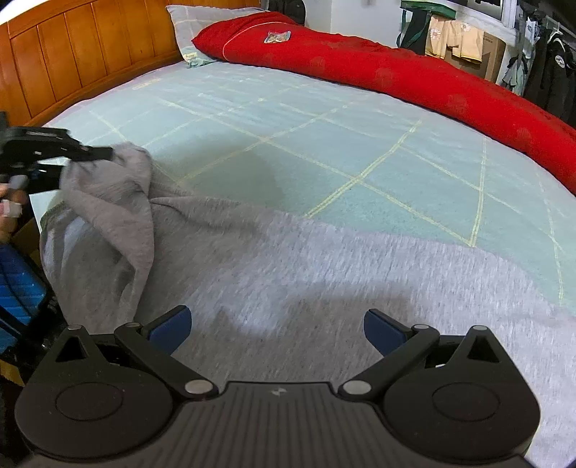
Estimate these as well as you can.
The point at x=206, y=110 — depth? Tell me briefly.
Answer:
Roughly 47.3cm.
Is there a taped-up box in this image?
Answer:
nope
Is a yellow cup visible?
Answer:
nope
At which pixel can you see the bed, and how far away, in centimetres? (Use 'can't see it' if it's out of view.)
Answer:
x=288, y=144, 37.3cm
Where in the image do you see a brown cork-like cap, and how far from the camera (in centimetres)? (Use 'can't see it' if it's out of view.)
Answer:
can't see it
